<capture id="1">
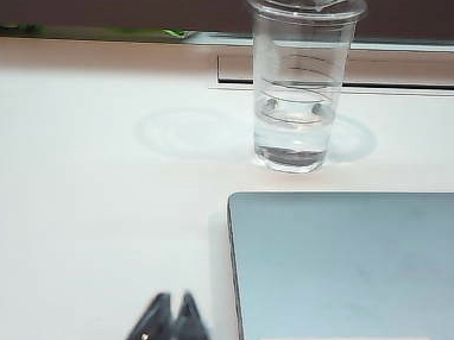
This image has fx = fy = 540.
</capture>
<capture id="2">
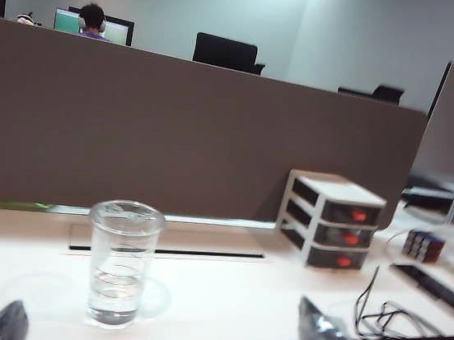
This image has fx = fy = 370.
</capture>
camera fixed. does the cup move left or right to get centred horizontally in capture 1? left
